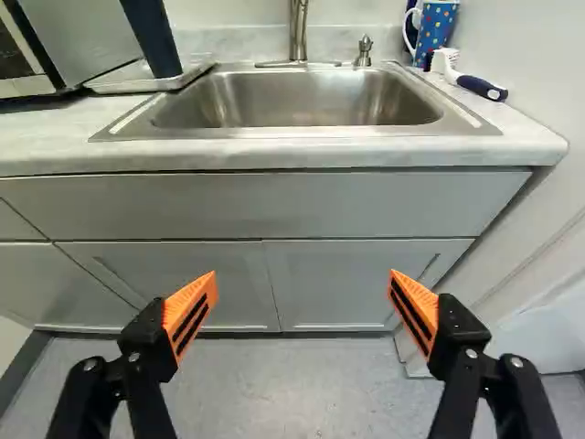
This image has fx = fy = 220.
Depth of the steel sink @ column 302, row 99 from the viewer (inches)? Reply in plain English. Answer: The steel sink @ column 302, row 99 sits 27.2 in from the camera.
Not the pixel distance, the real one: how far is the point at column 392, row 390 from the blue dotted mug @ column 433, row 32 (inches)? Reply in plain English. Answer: The point at column 392, row 390 and the blue dotted mug @ column 433, row 32 are 45.8 in apart.
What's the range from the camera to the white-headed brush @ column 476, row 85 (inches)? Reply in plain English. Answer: The white-headed brush @ column 476, row 85 sits 17.5 in from the camera.
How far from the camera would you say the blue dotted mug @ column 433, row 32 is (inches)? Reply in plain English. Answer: The distance from the camera to the blue dotted mug @ column 433, row 32 is 21.5 in.
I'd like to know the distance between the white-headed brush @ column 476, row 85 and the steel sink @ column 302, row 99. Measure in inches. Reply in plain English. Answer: The distance separating the white-headed brush @ column 476, row 85 and the steel sink @ column 302, row 99 is roughly 17.8 in.
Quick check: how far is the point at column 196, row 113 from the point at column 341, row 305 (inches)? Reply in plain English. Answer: From the point at column 196, row 113 to the point at column 341, row 305 it is 26.6 in.
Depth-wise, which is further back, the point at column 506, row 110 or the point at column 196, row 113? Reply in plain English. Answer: Between the point at column 506, row 110 and the point at column 196, row 113, the more distant from the lens is the point at column 196, row 113.
